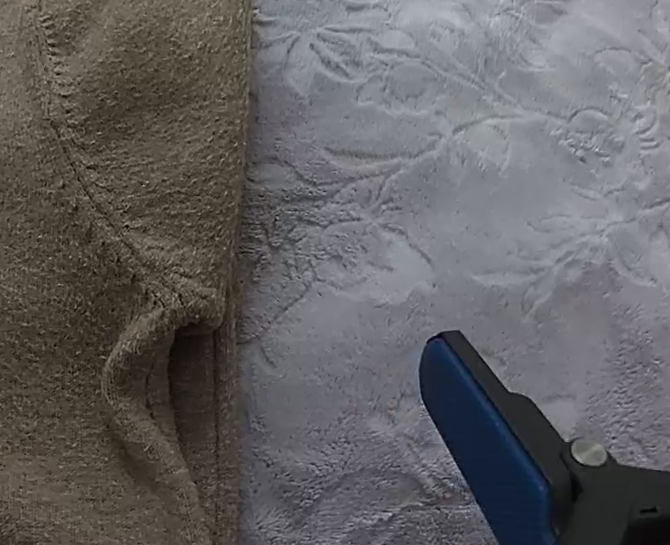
From the look of it, point [152, 183] is sixteen centimetres from the camera.
The camera depth at point [619, 211] is twenty-one centimetres.
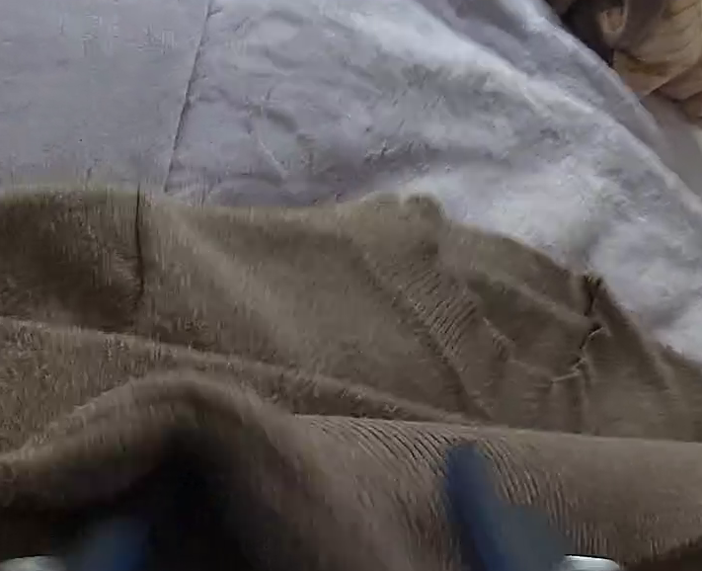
From the look of it, point [188, 126] is twenty centimetres from the camera.
The camera depth at point [141, 109] is nineteen centimetres.
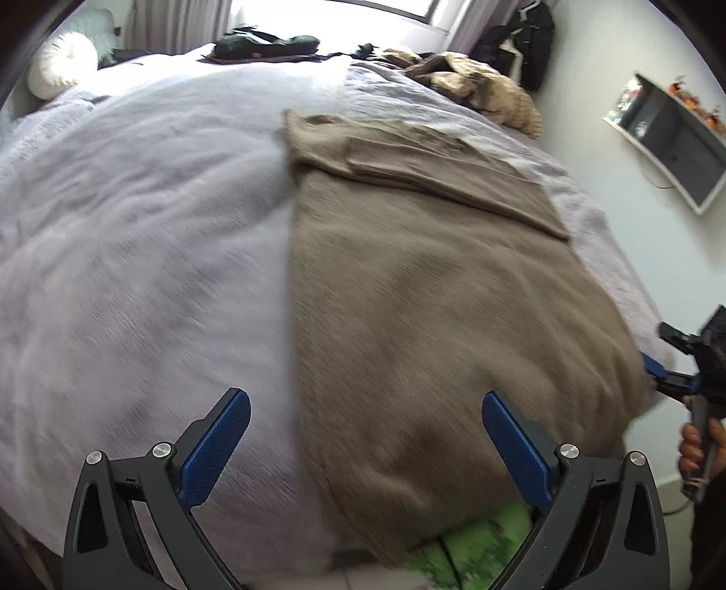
From the look of it, point [161, 115] is twenty-four centimetres from the camera.
The camera depth at point [496, 201] is thirty-three centimetres.
